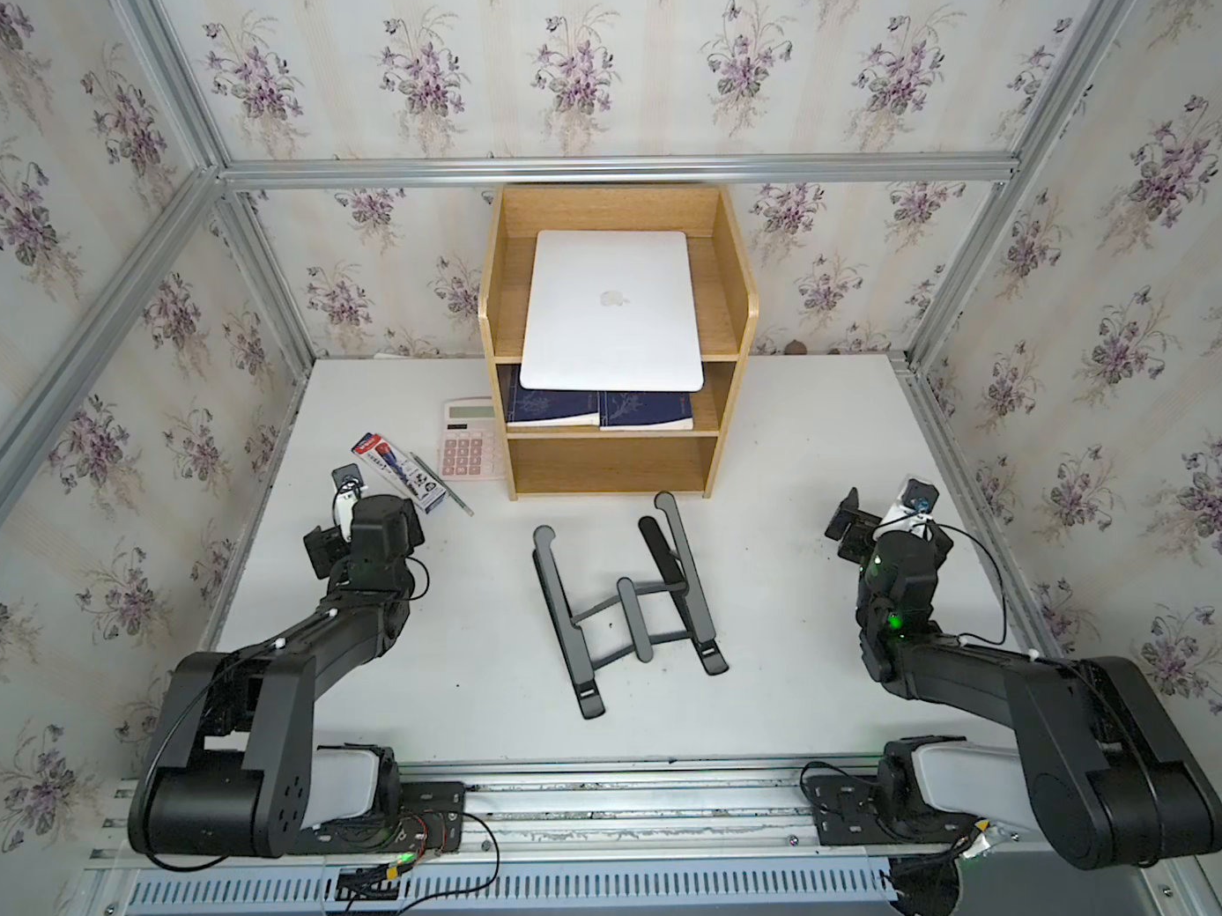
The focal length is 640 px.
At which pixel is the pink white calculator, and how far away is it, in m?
(470, 439), 1.081 m
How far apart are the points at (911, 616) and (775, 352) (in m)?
0.667
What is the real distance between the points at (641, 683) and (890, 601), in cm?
33.5
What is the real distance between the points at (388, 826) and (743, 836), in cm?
39.4
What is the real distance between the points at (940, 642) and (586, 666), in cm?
41.5
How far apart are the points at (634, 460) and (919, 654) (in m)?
0.526
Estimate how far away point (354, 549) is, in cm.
69.8
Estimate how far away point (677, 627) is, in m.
0.898
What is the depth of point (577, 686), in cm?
83.3
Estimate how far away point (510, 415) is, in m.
0.908
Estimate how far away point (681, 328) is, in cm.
79.7
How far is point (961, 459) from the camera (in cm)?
115.0
